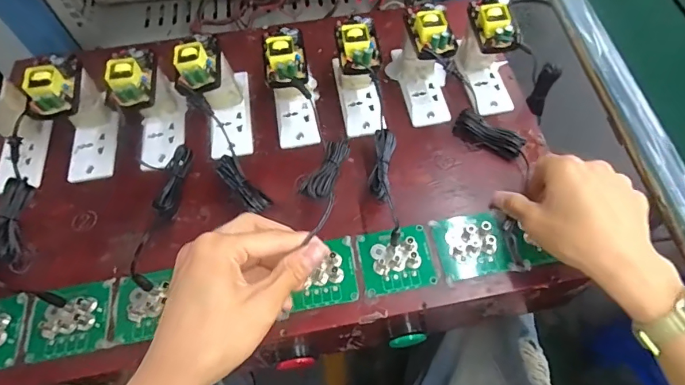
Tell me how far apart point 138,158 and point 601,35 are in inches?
22.40

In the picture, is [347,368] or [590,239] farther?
[347,368]

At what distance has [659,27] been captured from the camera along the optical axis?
1.972 ft

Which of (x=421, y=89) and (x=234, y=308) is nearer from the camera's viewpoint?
(x=234, y=308)

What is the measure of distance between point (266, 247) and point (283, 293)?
0.036 meters

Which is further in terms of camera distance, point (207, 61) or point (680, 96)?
point (680, 96)

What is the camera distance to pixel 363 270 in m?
0.430

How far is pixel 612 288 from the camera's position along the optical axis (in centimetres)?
31.5

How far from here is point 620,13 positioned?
0.614 meters

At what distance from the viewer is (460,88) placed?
0.527 m

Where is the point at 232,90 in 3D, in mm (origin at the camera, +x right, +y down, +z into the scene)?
(-120, -112, 509)

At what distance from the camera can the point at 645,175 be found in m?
0.476

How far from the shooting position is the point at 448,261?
0.429 metres

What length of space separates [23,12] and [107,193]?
282mm

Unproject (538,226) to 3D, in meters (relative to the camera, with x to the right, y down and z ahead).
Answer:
(0.163, 0.028, 0.371)

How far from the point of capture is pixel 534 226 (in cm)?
37.5

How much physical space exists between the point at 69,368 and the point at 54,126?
10.39 inches

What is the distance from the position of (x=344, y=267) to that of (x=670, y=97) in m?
0.506

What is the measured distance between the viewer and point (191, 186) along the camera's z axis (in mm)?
483

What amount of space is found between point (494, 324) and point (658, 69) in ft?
1.357

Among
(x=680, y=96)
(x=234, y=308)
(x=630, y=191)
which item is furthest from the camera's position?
(x=680, y=96)

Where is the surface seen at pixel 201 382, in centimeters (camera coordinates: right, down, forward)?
(-8.4, 11.5, 28.8)

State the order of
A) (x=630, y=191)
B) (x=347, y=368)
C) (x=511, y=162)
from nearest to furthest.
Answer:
(x=630, y=191)
(x=511, y=162)
(x=347, y=368)
